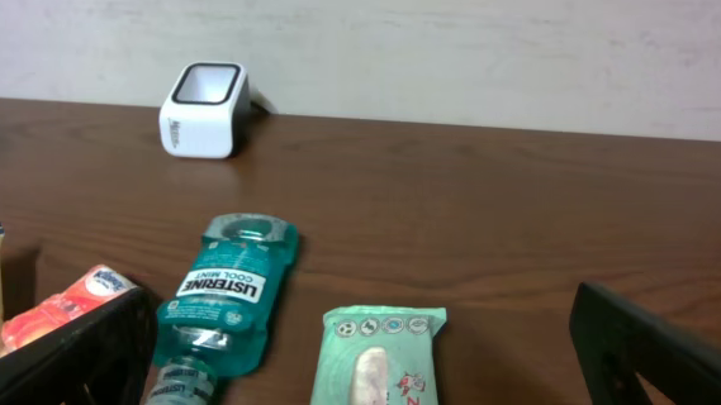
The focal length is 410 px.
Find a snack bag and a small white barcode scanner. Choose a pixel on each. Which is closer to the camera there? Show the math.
Snack bag: at (375, 362), depth ≈ 23.2 cm
Small white barcode scanner: at (205, 106), depth ≈ 47.7 cm
Compare the depths: 23.2 < 47.7
Answer: snack bag
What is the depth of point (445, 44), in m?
0.55
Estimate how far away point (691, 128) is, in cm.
57.1
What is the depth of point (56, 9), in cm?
58.0
